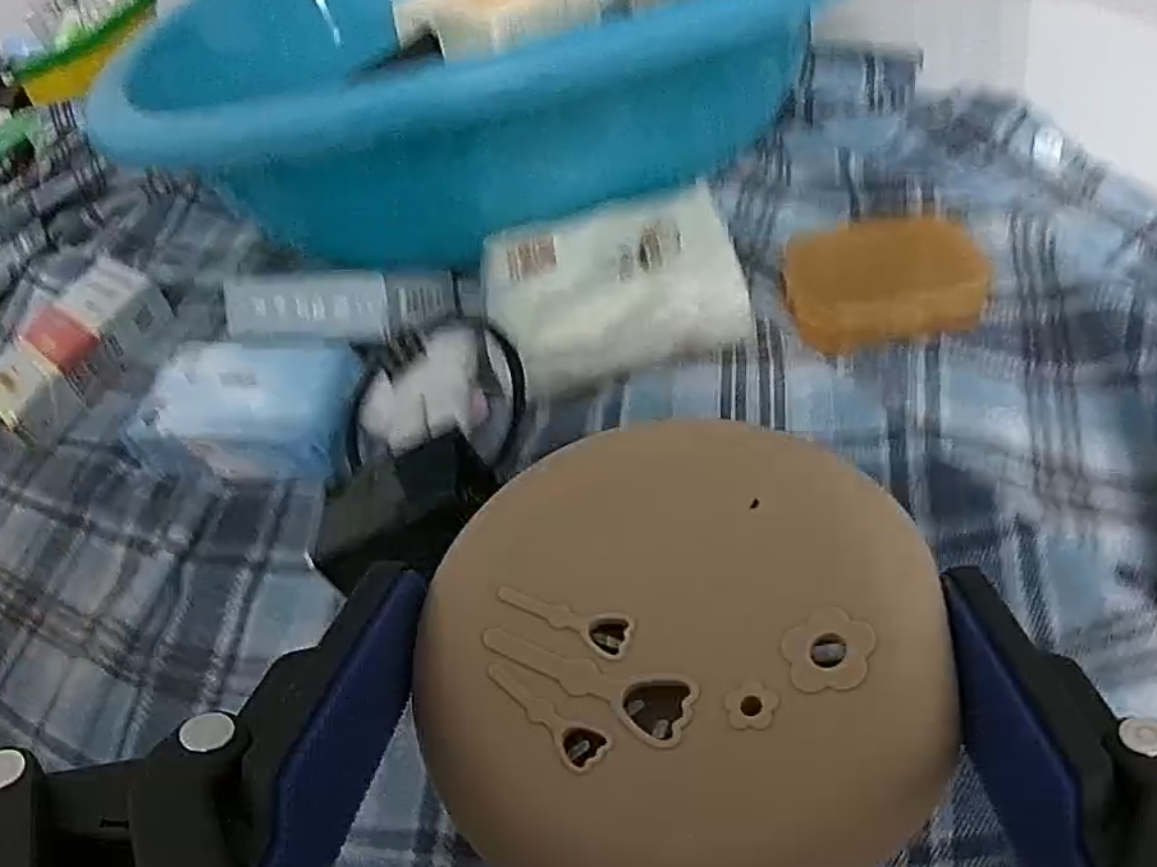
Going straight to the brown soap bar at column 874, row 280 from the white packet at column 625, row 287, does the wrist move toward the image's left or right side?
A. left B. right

B. right

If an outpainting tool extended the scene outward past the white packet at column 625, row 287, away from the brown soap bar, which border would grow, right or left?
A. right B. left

B. left

